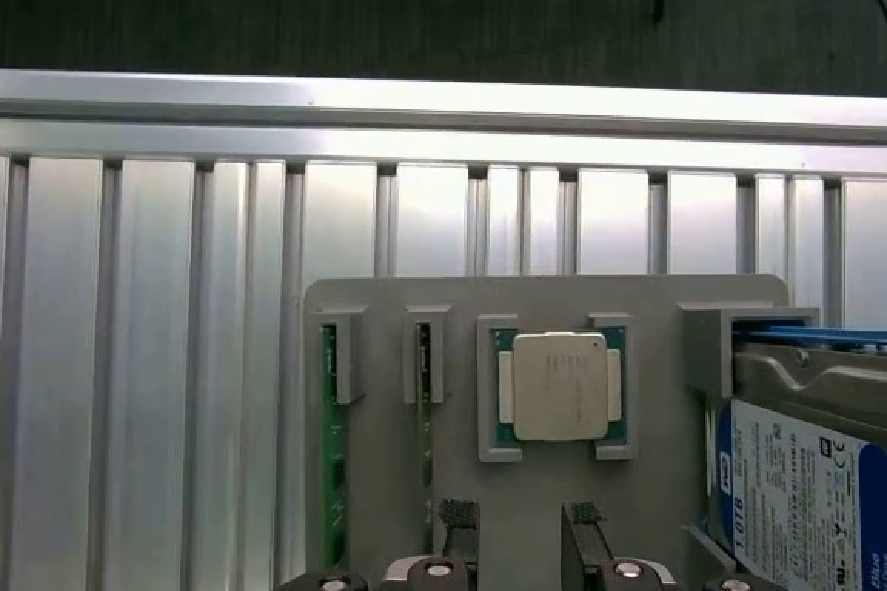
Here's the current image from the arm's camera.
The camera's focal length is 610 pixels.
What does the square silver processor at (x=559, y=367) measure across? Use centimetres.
3.8 cm.
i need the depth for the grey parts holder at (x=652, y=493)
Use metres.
0.256 m.
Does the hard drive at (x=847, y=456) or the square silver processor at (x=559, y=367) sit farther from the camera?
The square silver processor.
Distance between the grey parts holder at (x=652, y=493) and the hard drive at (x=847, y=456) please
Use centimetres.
11.0 cm.
